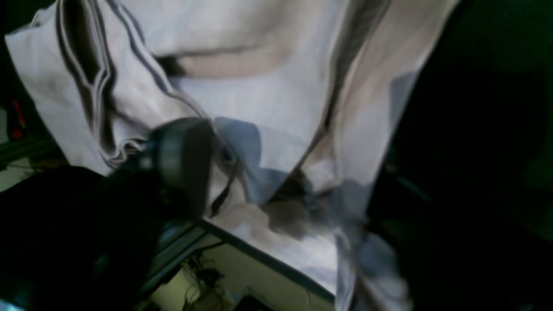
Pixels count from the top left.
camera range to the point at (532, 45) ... 7 centimeters.
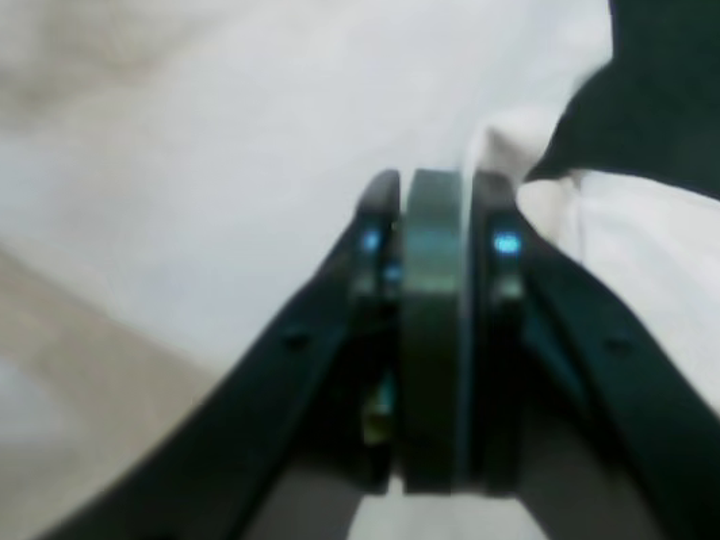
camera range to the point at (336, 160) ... 15 centimeters.
